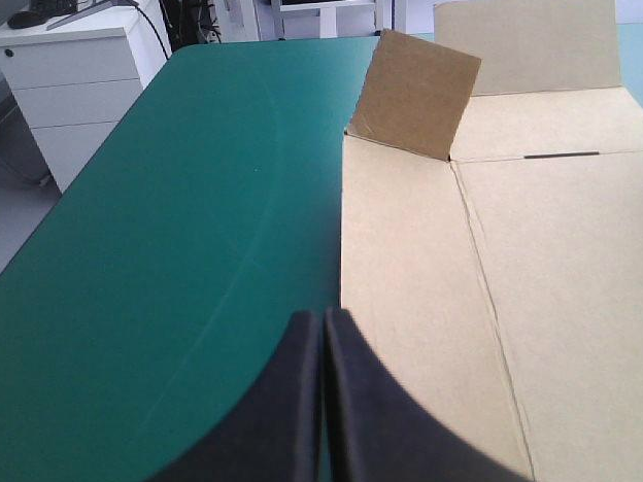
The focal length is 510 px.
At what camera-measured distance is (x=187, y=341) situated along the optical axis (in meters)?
0.336

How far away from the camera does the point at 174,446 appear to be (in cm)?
28.5

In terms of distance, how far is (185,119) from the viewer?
0.563 m

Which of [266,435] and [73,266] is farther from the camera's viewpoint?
[73,266]

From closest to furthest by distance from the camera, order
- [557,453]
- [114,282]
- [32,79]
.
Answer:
[557,453], [114,282], [32,79]

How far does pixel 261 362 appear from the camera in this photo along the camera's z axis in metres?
0.319

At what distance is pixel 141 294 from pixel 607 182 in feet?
1.230

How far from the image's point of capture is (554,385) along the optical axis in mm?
294

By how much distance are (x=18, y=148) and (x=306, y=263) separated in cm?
203.3

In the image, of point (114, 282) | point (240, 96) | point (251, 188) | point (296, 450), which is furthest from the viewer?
point (240, 96)

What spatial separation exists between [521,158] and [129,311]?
34.5 cm

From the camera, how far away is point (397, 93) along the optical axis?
1.333 ft

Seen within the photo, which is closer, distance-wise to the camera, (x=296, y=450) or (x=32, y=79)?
(x=296, y=450)

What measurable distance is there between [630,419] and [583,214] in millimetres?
168

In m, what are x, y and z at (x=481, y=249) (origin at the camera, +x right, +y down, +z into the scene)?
(0.116, 0.006, 0.374)

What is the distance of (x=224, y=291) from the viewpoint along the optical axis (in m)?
0.365

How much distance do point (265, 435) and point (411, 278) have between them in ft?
0.941

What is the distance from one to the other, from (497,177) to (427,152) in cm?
6.1

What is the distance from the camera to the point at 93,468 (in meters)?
0.279

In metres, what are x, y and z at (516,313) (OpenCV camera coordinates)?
(0.125, 0.046, 0.332)

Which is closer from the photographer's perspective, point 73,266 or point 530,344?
point 530,344

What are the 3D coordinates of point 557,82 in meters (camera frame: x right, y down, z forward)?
(0.236, -0.159, 0.510)

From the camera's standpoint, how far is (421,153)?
1.440 feet
